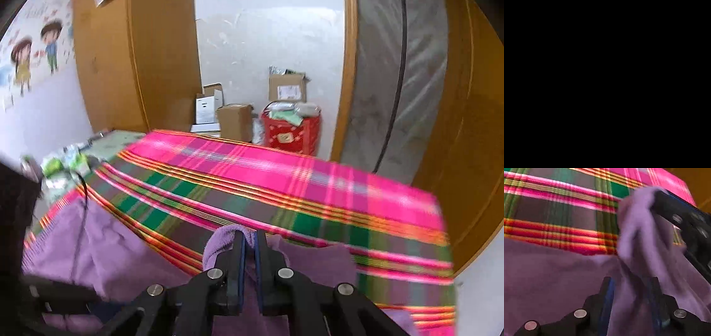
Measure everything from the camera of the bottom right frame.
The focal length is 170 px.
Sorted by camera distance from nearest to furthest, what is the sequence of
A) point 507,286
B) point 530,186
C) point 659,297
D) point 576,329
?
1. point 576,329
2. point 659,297
3. point 507,286
4. point 530,186

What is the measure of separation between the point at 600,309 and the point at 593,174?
0.26 meters

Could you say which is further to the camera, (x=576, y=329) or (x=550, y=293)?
(x=550, y=293)

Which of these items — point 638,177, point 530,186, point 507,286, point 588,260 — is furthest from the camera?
point 638,177

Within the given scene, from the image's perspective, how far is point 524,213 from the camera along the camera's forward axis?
7.61 inches

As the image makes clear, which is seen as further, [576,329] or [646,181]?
[646,181]

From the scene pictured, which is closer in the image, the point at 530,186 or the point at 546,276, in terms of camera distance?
the point at 546,276

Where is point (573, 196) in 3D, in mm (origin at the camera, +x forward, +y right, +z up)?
(243, -54, 83)

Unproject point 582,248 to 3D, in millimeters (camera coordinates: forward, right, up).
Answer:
(214, -31, 5)

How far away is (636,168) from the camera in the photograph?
14.61 inches

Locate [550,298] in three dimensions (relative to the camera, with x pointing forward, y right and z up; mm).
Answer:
(148, -55, -44)

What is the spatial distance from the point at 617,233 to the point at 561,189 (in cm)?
10.8

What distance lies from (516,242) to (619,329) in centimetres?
13.8

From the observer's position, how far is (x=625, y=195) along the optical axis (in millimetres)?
303

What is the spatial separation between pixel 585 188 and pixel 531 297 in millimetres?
191

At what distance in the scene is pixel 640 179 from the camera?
359 millimetres

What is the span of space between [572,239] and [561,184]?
9.7 cm

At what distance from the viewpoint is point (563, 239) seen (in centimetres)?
20.5

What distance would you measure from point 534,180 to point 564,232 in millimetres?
98

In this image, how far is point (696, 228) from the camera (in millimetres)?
90

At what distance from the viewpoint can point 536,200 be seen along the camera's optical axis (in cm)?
20.9

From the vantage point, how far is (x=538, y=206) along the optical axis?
0.21 metres

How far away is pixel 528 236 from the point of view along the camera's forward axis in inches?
7.25
